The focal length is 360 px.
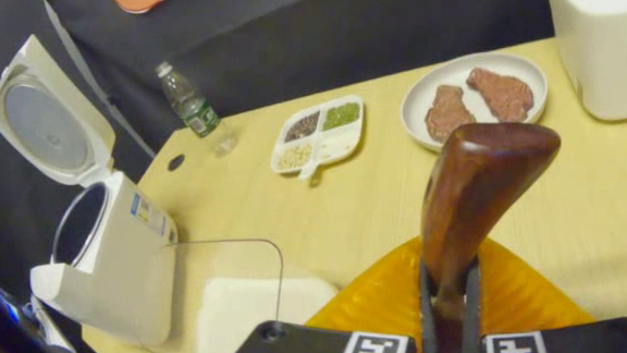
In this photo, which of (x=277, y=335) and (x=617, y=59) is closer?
(x=277, y=335)

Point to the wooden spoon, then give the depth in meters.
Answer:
(474, 193), 0.082 meters

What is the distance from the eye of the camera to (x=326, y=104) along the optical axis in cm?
62.4

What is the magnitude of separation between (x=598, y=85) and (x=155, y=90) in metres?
1.036

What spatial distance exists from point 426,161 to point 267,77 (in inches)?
19.94

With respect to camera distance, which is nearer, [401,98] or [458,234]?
[458,234]

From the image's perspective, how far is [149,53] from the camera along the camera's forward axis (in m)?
0.847

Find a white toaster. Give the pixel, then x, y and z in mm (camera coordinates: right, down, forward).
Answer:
(619,35), at (263, -133, 195)

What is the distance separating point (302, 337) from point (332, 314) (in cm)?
2.1

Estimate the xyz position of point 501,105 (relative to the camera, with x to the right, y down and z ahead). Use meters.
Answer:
(0.238, -0.099, 0.391)

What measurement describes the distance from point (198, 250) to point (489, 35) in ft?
2.193

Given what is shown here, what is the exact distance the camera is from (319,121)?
59.3cm

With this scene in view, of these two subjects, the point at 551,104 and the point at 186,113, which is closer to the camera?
the point at 551,104

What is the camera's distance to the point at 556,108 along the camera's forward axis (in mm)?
348

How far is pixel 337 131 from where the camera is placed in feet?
1.786

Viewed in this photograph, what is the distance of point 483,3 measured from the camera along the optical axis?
50.6cm

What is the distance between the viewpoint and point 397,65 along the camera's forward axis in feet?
2.183

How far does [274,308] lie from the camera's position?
0.362 metres

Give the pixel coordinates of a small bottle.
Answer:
(188, 104)

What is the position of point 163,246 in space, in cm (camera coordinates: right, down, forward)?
(-23.6, 12.9, 49.2)
